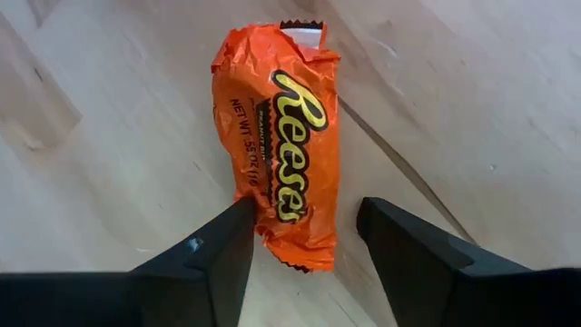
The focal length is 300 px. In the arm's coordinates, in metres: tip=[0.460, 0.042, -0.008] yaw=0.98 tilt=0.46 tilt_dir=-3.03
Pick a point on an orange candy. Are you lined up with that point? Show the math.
Orange candy: at (283, 142)
Going straight down, the gripper lands at: (317, 212)
Error right in the image ≈ -0.005 m
Error up in the image ≈ 0.025 m
Image right, in the arm's axes = (cos(yaw), sin(yaw)) = (cos(0.98), sin(0.98)) = (0.557, 0.830)
Image up, in the arm's axes = (-sin(yaw), cos(yaw)) = (-0.830, 0.557)
Move = error right × image right + error up × image up = -0.005 × (0.557, 0.830) + 0.025 × (-0.830, 0.557) = (-0.024, 0.010) m
Goal = tip + move = (0.460, 0.042) + (-0.024, 0.010) = (0.436, 0.052) m
Distance to move = √((-0.024)² + 0.010²) = 0.026 m
Lined up (within 0.02 m)? 0.026 ≥ 0.02, so no
